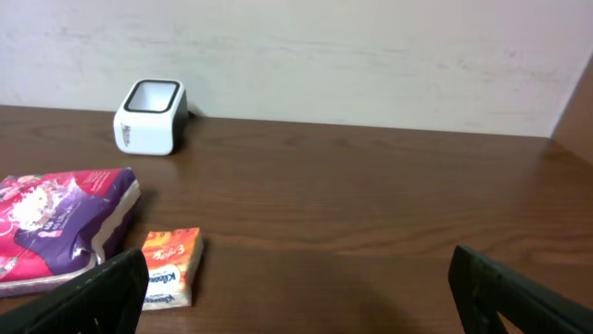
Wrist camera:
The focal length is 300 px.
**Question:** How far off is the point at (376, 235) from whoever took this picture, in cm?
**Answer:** 34.6cm.

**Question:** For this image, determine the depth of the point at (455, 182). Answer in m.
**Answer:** 0.453m.

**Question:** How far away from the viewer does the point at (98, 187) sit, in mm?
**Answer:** 292mm.

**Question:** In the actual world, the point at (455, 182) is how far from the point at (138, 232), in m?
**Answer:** 0.436m.

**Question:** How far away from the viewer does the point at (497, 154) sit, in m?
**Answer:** 0.541m.

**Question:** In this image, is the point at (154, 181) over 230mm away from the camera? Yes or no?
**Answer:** Yes.

